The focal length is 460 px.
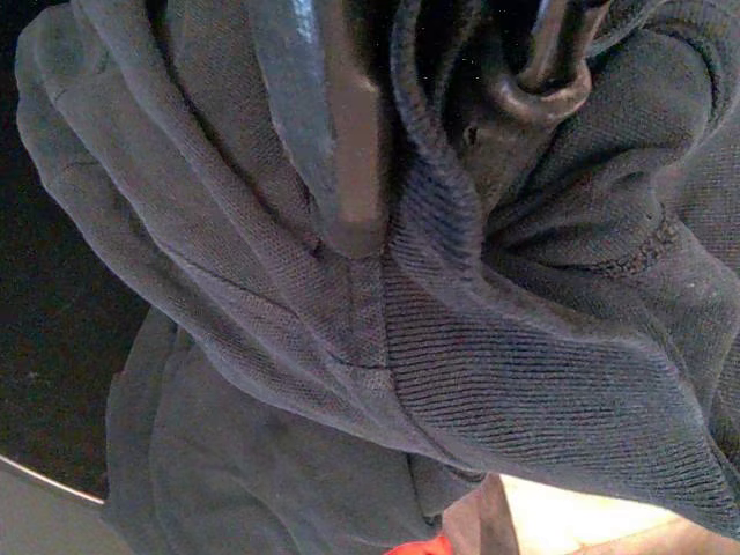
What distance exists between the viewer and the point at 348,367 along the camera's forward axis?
3.80 inches

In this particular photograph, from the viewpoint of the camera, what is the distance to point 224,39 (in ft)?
0.302

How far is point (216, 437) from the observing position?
22.1 centimetres

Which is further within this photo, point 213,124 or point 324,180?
point 213,124

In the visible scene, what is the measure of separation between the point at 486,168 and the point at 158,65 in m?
0.074

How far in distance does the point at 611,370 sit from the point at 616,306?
1.2 centimetres

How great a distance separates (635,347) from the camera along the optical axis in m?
0.085

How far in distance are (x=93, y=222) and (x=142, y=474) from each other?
165 millimetres

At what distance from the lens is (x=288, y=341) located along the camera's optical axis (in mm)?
107

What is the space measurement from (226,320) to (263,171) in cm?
4.9

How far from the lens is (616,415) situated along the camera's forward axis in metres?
0.088

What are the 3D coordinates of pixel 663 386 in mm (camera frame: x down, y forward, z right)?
(19, 87, 56)

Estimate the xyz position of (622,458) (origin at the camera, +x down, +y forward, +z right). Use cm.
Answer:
(3.4, 9.0, 5.0)

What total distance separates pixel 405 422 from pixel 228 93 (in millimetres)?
79

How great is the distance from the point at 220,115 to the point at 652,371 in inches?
3.95

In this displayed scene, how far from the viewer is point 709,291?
9.7 cm

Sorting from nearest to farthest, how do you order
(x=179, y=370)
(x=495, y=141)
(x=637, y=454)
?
(x=495, y=141) < (x=637, y=454) < (x=179, y=370)

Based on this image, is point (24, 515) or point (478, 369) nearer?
point (478, 369)

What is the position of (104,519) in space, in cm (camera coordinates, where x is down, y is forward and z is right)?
(13.3, 25.8, -15.1)

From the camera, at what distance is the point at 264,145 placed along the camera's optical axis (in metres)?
0.093

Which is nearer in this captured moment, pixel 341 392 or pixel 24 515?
pixel 341 392

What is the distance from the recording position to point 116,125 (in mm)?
120

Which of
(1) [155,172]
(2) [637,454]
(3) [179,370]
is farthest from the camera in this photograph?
(3) [179,370]
